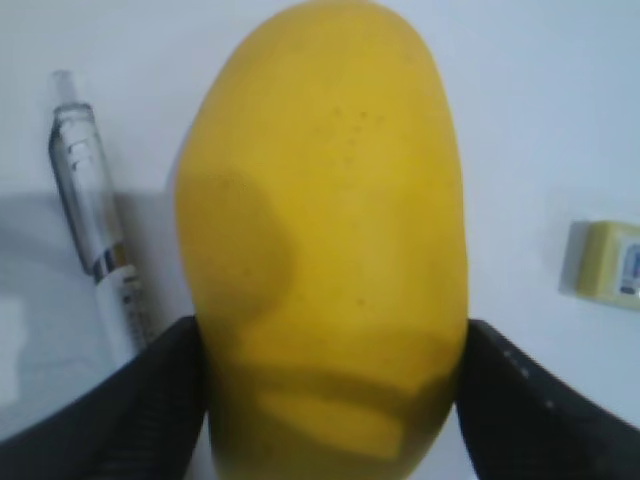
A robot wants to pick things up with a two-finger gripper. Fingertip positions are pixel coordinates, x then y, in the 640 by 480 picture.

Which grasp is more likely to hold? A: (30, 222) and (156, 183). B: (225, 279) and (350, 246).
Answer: A

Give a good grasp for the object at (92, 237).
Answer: [[39, 247], [161, 208]]

